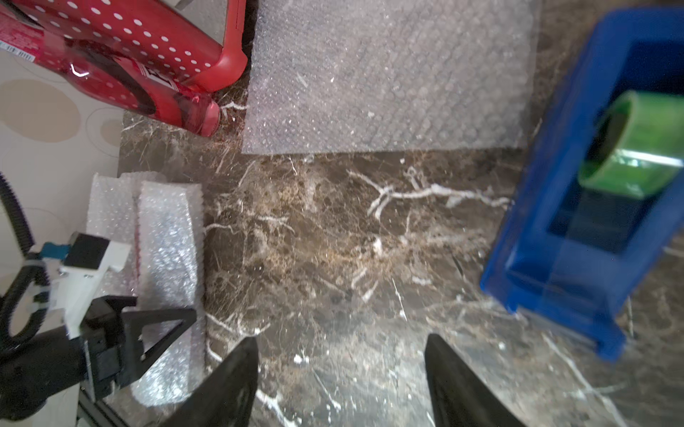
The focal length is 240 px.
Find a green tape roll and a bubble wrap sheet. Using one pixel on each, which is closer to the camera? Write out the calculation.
Green tape roll: pixel (623, 152), depth: about 10.0 cm
Bubble wrap sheet: pixel (383, 74), depth: about 23.4 cm
Compare the depths: 10.0 < 23.4
Closer: green tape roll
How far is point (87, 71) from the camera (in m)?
0.232
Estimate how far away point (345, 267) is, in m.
0.240
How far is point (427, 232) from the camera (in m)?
0.206
